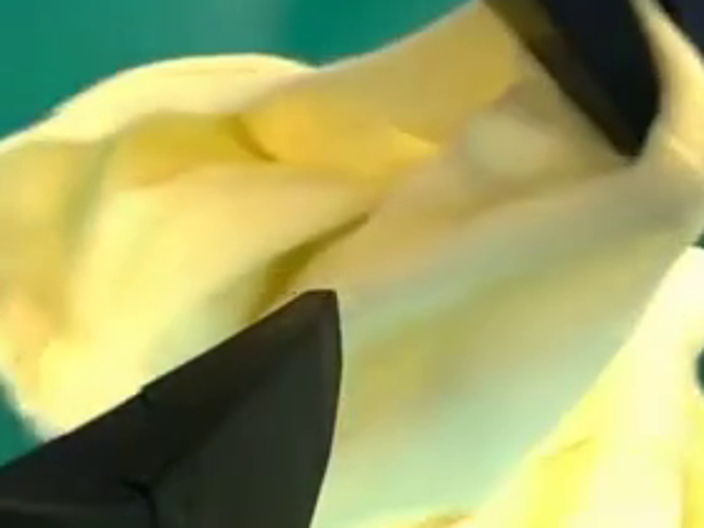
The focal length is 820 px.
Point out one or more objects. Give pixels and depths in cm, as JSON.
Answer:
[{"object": "shirt", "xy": [302, 230], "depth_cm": 12.4}]

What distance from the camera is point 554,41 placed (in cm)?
8.8

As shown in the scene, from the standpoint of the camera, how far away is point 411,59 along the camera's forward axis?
120mm

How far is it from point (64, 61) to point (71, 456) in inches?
13.31

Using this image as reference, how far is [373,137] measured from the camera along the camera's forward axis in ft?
0.41

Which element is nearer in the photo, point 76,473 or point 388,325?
point 76,473

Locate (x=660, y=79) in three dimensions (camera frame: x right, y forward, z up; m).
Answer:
(0.036, 0.089, 0.021)

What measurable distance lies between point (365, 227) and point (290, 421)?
40mm

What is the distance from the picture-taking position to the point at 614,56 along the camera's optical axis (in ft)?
0.28

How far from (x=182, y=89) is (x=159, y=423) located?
0.241ft

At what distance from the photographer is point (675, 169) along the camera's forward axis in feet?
0.29

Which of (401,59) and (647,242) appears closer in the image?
(647,242)

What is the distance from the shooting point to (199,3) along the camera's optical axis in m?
0.41

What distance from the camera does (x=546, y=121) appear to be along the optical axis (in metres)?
0.10

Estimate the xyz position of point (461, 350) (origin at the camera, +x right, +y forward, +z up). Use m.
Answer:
(0.016, 0.119, -0.012)

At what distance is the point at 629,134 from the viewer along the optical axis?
0.09m

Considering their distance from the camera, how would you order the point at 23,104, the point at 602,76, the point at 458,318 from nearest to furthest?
the point at 602,76 → the point at 458,318 → the point at 23,104
